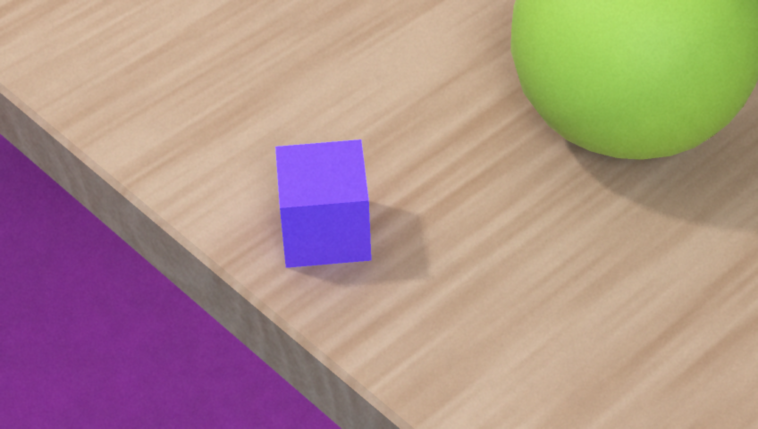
[INFO] the cube near [324, 203] depth estimate (meters): 0.494
[INFO] the surface at [688, 5] depth (from camera) (meters): 0.489
[INFO] the cube near [324, 203] to the surface at [594, 140] dist (meters): 0.088
[INFO] the surface at [536, 72] distance to camera (meters): 0.510
[INFO] depth of the surface at [509, 63] (meters): 0.576
[INFO] straight-line distance the surface at [404, 413] to the surface at [509, 63] (meters): 0.155
[INFO] the surface at [248, 362] range from camera (meters): 1.564
